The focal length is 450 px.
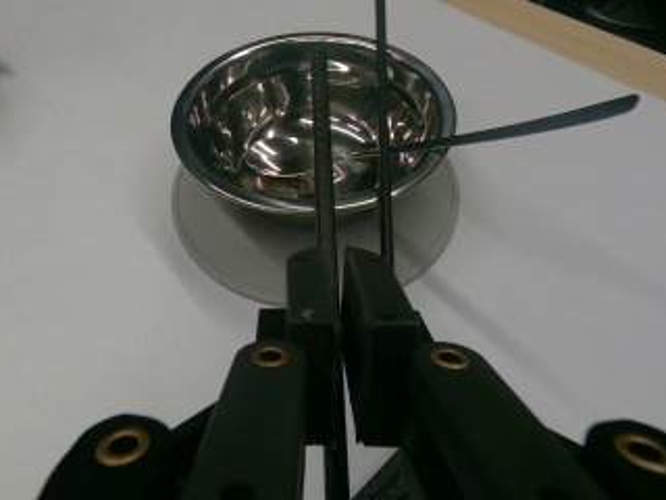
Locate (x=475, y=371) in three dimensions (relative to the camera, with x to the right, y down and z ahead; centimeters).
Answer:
(2.1, 1.8, 6.8)

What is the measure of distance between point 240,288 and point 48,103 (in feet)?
0.708

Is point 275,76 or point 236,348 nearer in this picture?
point 236,348

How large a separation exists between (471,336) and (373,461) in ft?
0.237

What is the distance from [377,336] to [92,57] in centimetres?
36.3

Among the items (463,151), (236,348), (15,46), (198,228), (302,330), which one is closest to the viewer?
(302,330)

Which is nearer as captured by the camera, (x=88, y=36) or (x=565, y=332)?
(x=565, y=332)

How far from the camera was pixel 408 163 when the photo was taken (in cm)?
21.4

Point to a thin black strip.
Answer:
[323,157]

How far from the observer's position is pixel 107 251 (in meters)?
0.229

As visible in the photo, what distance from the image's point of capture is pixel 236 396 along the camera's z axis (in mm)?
60

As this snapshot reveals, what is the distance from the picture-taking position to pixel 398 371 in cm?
7.6

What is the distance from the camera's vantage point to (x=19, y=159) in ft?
0.875

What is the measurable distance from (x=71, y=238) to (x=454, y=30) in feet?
1.045

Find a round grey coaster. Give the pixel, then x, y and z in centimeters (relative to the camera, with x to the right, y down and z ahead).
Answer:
[223, 236], at (-5.7, -0.7, 23.2)

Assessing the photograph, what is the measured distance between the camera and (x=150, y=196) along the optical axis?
25.2 centimetres

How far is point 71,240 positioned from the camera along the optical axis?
0.232 meters

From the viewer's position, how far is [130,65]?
12.89 inches

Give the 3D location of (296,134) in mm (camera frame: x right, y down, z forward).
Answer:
(-22, -68, 265)
